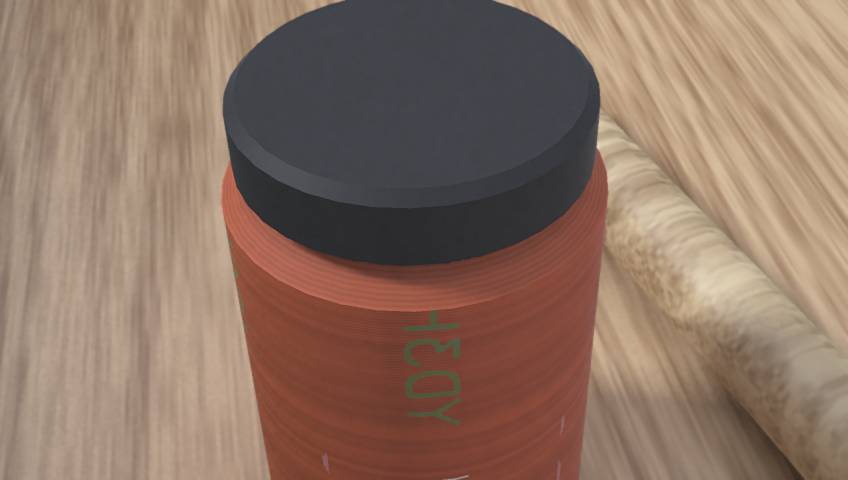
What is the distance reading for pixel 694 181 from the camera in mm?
342

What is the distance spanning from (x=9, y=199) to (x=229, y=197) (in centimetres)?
17.4

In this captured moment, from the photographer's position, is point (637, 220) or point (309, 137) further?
point (637, 220)

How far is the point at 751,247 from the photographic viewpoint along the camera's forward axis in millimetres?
319

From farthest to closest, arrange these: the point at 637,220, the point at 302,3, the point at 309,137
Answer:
1. the point at 302,3
2. the point at 637,220
3. the point at 309,137

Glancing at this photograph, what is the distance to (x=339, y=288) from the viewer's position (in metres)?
0.18

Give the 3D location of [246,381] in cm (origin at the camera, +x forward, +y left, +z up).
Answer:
(28.6, 4.4, -3.5)

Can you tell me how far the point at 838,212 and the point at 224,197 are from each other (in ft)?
0.66

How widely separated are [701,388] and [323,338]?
13.0 cm

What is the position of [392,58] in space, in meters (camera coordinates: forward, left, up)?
(0.191, 0.005, 0.030)

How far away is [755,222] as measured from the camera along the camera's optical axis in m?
0.33

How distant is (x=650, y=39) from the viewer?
1.319 ft

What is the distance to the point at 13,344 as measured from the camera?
29.8cm

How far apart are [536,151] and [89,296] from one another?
0.583 feet

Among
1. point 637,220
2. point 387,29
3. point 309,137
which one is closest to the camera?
point 309,137

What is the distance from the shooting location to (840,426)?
24.1cm

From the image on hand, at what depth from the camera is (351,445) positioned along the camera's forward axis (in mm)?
199

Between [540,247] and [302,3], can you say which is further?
[302,3]

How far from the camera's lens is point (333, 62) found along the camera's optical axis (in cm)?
19.1

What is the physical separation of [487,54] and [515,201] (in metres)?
0.03

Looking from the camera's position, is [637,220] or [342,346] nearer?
[342,346]

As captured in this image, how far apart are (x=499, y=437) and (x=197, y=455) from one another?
3.84 inches

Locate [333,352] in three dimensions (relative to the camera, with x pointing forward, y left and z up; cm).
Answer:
(18.4, 1.4, -1.8)
